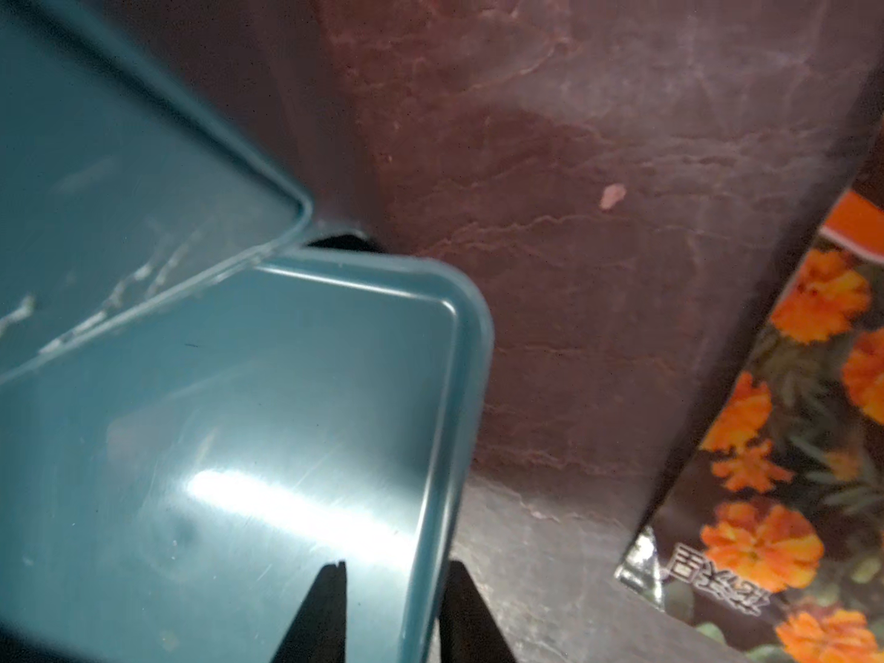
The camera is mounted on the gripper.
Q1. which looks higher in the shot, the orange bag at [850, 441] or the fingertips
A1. In the shot, the orange bag at [850, 441] appears higher than the fingertips.

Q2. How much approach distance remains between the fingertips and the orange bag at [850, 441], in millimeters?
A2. 24 mm forward.

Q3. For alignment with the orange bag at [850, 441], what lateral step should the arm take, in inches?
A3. Maybe 5 in right.

